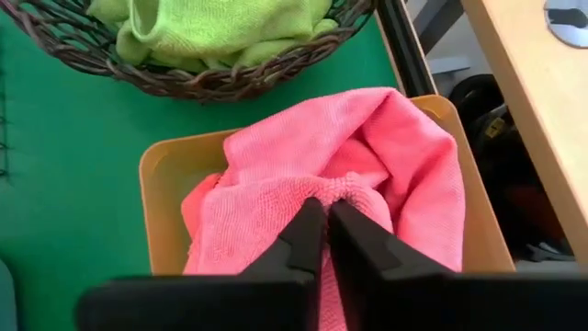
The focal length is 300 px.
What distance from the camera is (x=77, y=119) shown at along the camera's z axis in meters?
0.286

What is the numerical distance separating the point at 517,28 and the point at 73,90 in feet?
1.637

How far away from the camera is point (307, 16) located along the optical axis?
8.87 inches

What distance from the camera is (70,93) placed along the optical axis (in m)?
0.293

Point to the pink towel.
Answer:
(368, 175)

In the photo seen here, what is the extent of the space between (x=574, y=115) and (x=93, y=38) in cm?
48.7

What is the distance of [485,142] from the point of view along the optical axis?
30.45 inches

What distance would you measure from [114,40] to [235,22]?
0.403 feet

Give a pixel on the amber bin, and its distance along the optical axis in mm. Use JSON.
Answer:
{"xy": [162, 199], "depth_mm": 231}

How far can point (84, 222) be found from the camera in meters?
0.262

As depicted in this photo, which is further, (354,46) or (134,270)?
(354,46)

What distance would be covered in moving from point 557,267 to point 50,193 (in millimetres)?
1025

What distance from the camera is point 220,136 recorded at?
23.4 cm

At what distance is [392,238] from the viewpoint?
0.072 meters

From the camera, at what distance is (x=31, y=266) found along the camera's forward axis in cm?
24.9

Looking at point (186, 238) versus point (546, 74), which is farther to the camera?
point (546, 74)

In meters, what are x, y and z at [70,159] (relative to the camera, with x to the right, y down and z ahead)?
(-0.208, -0.006, 0.275)

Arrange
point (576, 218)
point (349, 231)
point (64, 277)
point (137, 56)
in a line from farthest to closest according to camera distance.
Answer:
point (576, 218) → point (64, 277) → point (137, 56) → point (349, 231)

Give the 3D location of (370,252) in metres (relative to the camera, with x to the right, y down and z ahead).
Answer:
(0.017, 0.019, 0.066)
